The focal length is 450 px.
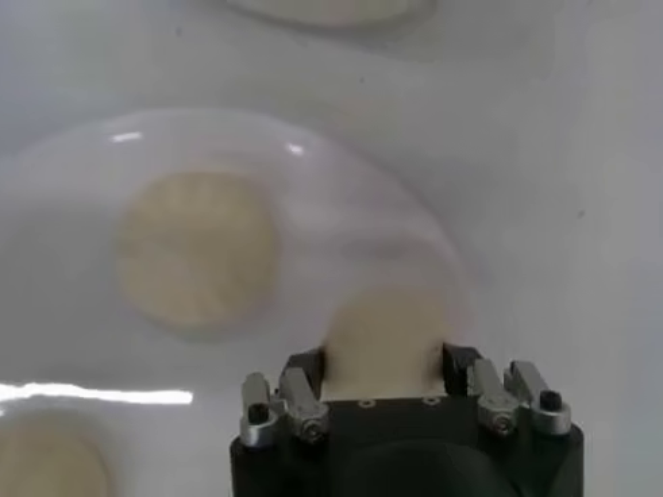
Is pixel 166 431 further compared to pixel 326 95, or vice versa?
pixel 326 95

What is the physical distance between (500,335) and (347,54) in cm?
21.2

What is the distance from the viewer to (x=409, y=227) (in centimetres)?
27.1

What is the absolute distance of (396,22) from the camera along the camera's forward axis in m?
0.30

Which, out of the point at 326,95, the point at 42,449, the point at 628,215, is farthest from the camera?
the point at 628,215

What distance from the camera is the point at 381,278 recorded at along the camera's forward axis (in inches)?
10.59

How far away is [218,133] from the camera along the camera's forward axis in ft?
0.82

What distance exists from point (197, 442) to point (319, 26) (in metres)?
0.26

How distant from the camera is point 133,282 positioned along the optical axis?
0.797ft

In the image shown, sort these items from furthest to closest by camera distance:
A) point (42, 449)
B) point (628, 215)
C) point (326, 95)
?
point (628, 215) > point (326, 95) > point (42, 449)

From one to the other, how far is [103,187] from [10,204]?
4.1cm

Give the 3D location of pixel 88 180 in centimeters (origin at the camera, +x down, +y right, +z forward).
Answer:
(-3.5, -12.3, 23.4)

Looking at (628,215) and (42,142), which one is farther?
(628,215)

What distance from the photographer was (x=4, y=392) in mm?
227

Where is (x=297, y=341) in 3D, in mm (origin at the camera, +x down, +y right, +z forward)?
(54, -19, 261)

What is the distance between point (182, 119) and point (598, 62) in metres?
0.31

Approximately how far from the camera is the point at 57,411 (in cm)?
23.2

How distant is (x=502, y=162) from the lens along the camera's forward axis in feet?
1.01

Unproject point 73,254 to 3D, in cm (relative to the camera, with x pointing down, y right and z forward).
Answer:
(0.3, -13.2, 23.5)

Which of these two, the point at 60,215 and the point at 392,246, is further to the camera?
the point at 392,246

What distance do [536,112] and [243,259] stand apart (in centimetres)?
23.5

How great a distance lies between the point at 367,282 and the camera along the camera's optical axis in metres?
0.27

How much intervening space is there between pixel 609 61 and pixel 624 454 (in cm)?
30.0
